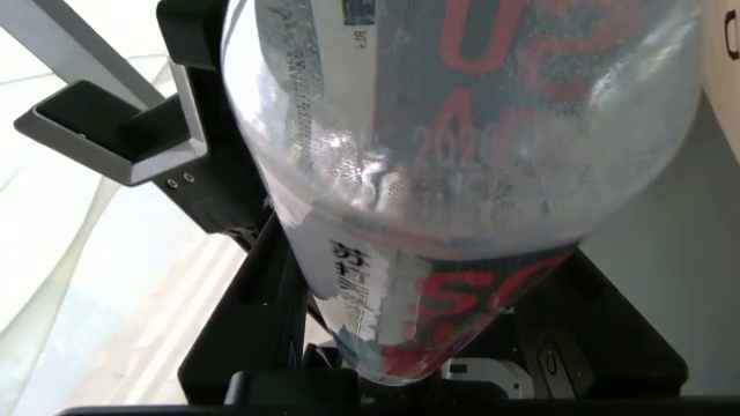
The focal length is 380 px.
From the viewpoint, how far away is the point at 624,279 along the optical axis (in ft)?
4.261
